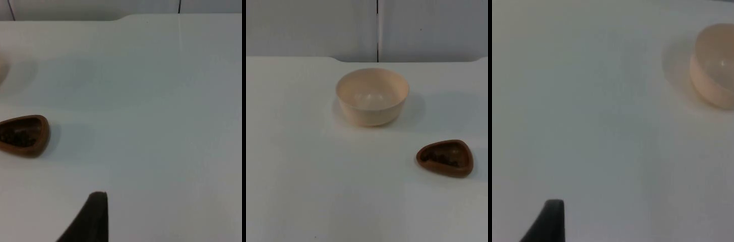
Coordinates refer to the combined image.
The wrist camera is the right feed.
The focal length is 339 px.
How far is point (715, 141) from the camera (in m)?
0.514
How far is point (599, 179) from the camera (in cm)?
46.2
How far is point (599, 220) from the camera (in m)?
0.436
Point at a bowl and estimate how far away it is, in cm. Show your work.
Position in the image: (722, 67)
Endpoints: (719, 24), (719, 107)
Span in the image = 107 - 24 = 83 px
Real span ≈ 13.4 cm
Distance from the camera = focal length × real span / span in the image = 339 × 13.4 / 83 = 54.7 cm
